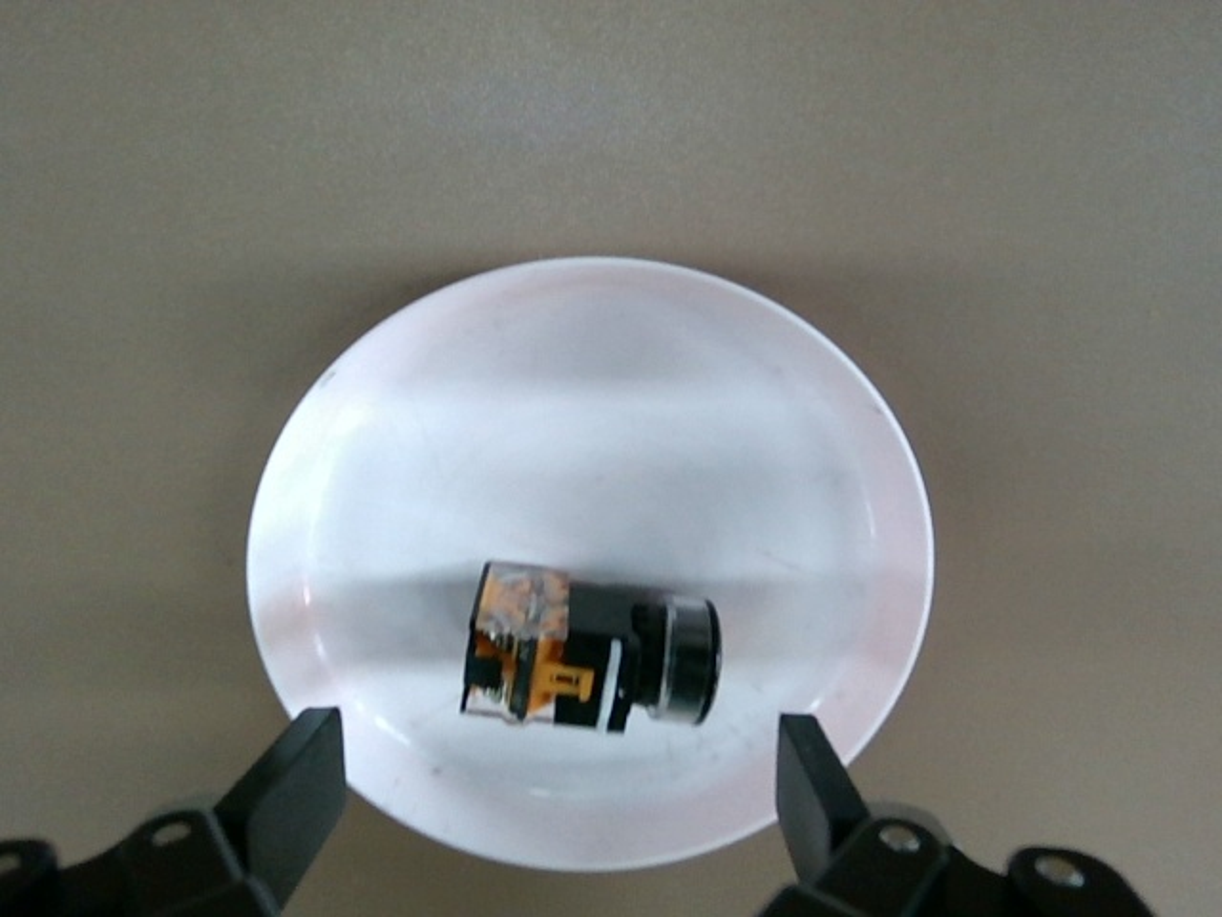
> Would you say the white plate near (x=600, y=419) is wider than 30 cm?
no
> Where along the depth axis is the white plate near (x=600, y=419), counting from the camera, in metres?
about 0.202 m
